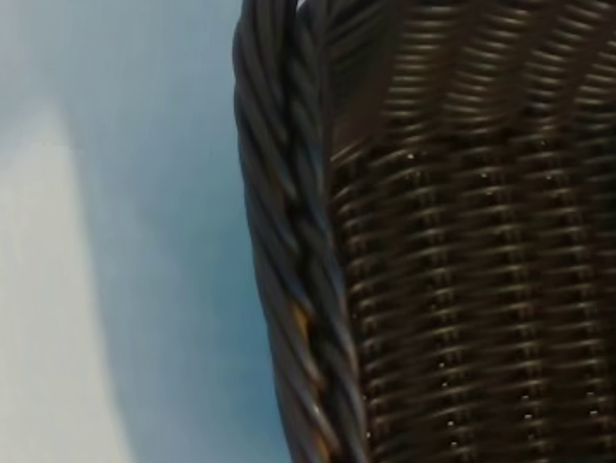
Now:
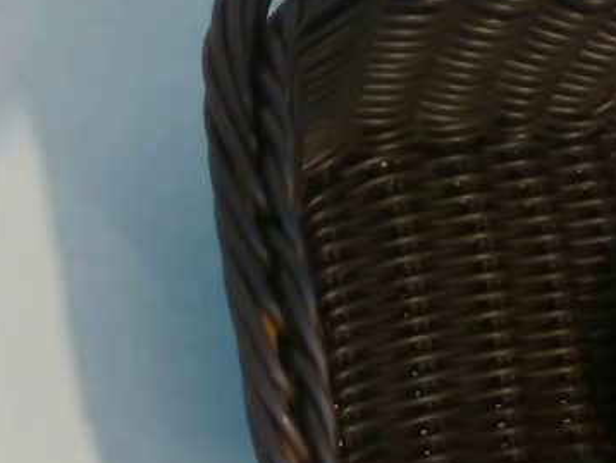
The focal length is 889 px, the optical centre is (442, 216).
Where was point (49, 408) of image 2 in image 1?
[78, 400]
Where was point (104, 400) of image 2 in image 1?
[132, 392]
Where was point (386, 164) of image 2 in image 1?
[412, 156]
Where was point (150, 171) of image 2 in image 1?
[177, 164]
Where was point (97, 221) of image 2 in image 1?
[124, 214]
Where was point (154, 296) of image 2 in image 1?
[181, 289]
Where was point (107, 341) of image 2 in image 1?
[135, 334]
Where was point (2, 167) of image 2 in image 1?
[31, 161]
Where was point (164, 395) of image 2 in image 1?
[192, 387]
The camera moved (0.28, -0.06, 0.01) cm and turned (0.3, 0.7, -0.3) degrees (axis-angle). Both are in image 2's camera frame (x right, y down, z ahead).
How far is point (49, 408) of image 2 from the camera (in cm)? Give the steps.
In image 1: (78, 400)
Lens distortion: small
Corrected for the turn = (78, 400) rotated by (-0.3, -0.7, 0.3) degrees = (64, 404)
Parallax in x = 64 - 49 = 15 px
Pixels from centre = 64 - 442 = -378 px
Depth = (focal length * move right - pixels from centre * move ahead) / parallax = (889 * 0.28 - (-378) * 0.01) / 15 = (248.92 - (-3.78)) / 15 = 252.7 / 15 = 16.8 cm
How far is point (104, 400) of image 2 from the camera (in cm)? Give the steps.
In image 1: (132, 392)
Lens distortion: small
Corrected for the turn = (132, 392) rotated by (-0.3, -0.7, 0.3) degrees = (118, 396)
Parallax in x = 118 - 104 = 14 px
Pixels from centre = 118 - 442 = -324 px
Depth = (focal length * move right - pixels from centre * move ahead) / parallax = (889 * 0.28 - (-324) * 0.01) / 14 = (248.92 - (-3.24)) / 14 = 252.16 / 14 = 18.0 cm
